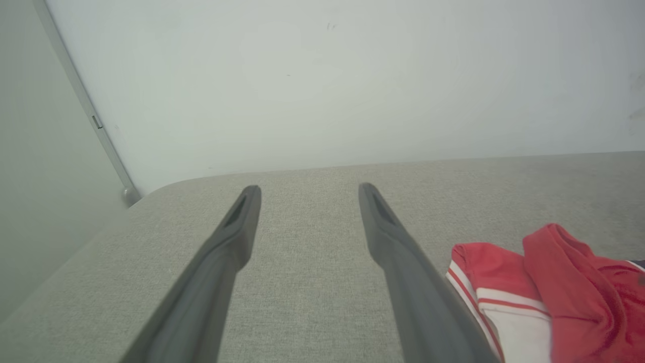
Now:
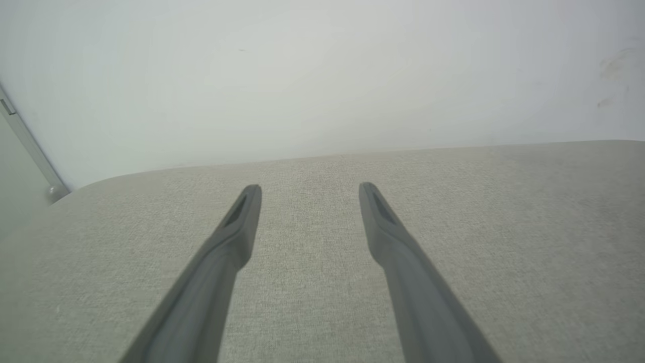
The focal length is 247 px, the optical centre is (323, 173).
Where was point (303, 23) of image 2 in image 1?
[342, 51]
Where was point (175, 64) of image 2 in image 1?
[234, 88]
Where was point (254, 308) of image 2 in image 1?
[315, 273]
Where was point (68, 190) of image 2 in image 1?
[139, 194]
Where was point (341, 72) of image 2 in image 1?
[375, 92]
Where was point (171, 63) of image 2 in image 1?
[232, 87]
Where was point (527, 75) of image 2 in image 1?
[553, 89]
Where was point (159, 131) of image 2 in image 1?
[218, 144]
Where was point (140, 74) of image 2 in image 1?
[206, 96]
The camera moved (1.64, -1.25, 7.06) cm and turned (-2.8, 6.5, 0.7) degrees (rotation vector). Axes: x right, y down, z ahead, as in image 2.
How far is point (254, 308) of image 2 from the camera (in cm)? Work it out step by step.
Match in image 1: (315, 273)
Lens distortion: small
With the camera's turn undone = (315, 273) rotated by (2.8, -6.5, -0.7) degrees = (288, 260)
Shift in y = 260 - 308 = -48 px
Pixels from centre = 260 - 173 = 87 px
Depth = (focal length * move down - pixels from centre * move ahead) / shift = (247 * (-1.25) - 87 * 7.06) / (-48) = (-308.75 - 614.22) / (-48) = -922.97 / (-48) = 19.2 cm
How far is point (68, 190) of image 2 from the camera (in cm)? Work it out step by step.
Match in image 1: (139, 194)
Lens distortion: too large to triangulate
Depth: about 66.1 cm
